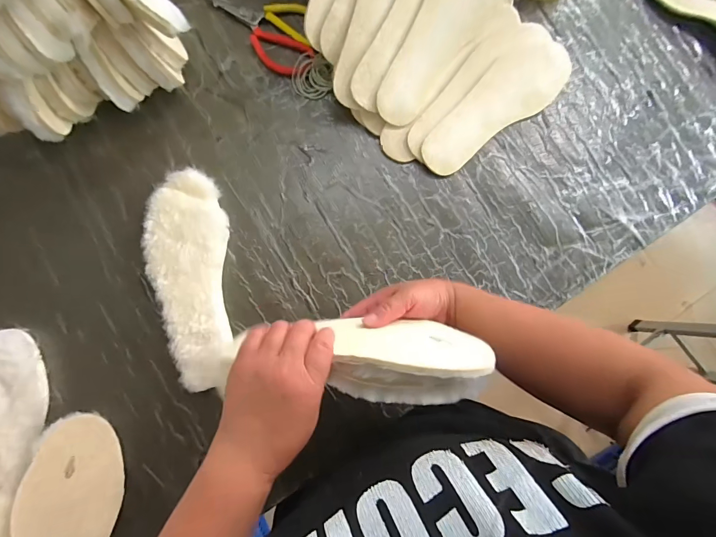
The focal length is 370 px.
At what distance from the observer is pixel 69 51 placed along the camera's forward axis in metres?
0.399

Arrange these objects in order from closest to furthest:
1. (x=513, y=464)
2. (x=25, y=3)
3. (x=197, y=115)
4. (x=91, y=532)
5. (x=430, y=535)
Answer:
(x=430, y=535)
(x=513, y=464)
(x=25, y=3)
(x=91, y=532)
(x=197, y=115)

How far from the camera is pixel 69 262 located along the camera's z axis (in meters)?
0.474

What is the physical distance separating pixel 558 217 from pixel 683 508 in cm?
41.2

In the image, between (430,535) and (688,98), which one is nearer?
(430,535)

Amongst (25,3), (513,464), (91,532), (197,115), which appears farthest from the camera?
(197,115)

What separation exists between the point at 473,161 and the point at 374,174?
5.66 inches

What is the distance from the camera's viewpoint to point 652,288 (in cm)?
134.7

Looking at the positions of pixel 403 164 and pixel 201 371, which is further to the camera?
pixel 403 164

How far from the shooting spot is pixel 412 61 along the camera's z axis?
0.495 meters

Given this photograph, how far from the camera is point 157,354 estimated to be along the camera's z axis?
1.544 feet

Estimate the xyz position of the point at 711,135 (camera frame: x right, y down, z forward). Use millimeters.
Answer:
(524, -197, 544)

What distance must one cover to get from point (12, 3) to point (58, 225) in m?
0.246

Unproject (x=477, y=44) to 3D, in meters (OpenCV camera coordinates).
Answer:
(0.169, -0.317, 0.520)

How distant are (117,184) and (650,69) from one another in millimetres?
783

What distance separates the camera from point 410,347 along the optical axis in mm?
336

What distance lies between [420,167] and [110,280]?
0.440m

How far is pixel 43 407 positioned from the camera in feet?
1.449

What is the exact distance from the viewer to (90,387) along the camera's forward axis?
1.501 ft

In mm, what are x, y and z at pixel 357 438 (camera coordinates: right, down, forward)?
(0, 219, 472)

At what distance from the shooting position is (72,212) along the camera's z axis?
0.482 meters

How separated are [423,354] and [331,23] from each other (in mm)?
414

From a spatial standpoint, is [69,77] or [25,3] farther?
[69,77]
